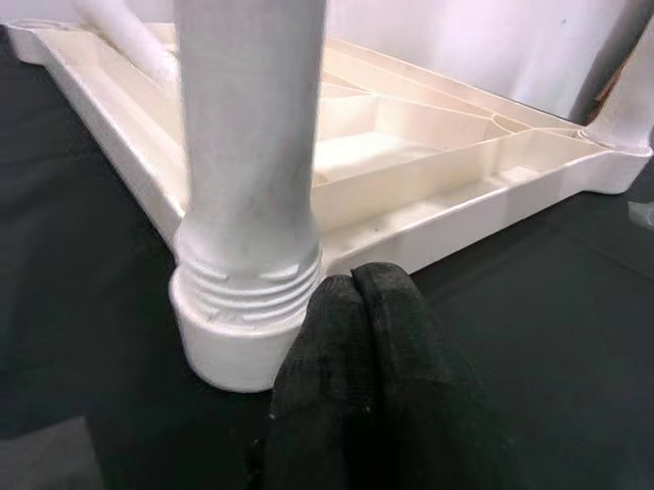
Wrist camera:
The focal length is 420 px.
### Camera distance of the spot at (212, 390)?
12.5 centimeters

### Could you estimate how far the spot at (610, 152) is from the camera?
28.4 centimeters

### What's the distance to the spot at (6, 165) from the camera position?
22.9 centimeters

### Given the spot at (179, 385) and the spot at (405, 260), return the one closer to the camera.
the spot at (179, 385)

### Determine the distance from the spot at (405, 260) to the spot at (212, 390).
8.8 centimeters

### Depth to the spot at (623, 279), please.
21.6 centimeters

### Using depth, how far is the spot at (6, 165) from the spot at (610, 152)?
37.5 centimeters

